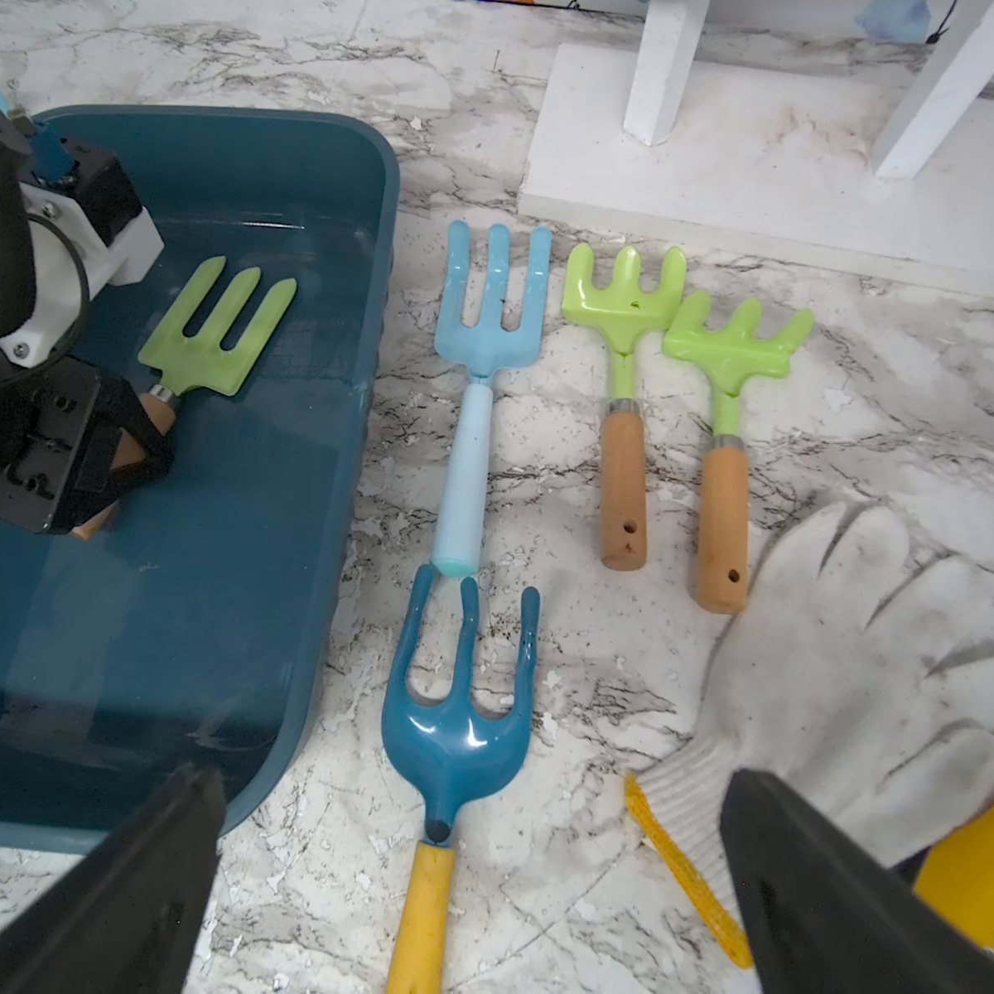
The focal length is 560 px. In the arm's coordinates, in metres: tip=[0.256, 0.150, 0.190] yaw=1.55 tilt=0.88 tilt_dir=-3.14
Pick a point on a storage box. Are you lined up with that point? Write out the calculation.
Storage box: at (45, 655)
Spot straight below the gripper: (468, 779)
Error right in the image ≈ -0.215 m
Error up in the image ≈ 0.050 m
Image right, in the arm's axes = (cos(yaw), sin(yaw)) = (cos(1.55), sin(1.55)) = (0.021, 1.000)
Image up, in the arm's axes = (-sin(yaw), cos(yaw)) = (-1.000, 0.021)
Move = error right × image right + error up × image up = -0.215 × (0.021, 1.000) + 0.050 × (-1.000, 0.021) = (-0.055, -0.214) m
Target = tip + move = (0.256, 0.150) + (-0.055, -0.214) = (0.201, -0.064) m
Length of the move = √((-0.055)² + (-0.214)²) = 0.221 m
Lined up (within 0.02 m)? 0.221 ≥ 0.02, so no
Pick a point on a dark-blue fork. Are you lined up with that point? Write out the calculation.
Dark-blue fork: at (453, 732)
Spot straight below the gripper: (468, 779)
Error right in the image ≈ -0.007 m
Error up in the image ≈ 0.018 m
Image right, in the arm's axes = (cos(yaw), sin(yaw)) = (cos(1.55), sin(1.55)) = (0.021, 1.000)
Image up, in the arm's axes = (-sin(yaw), cos(yaw)) = (-1.000, 0.021)
Move = error right × image right + error up × image up = -0.007 × (0.021, 1.000) + 0.018 × (-1.000, 0.021) = (-0.018, -0.007) m
Target = tip + move = (0.256, 0.150) + (-0.018, -0.007) = (0.238, 0.143) m
Length of the move = √((-0.018)² + (-0.007)²) = 0.019 m
Lined up (within 0.02 m)? 0.019 < 0.02, so yes
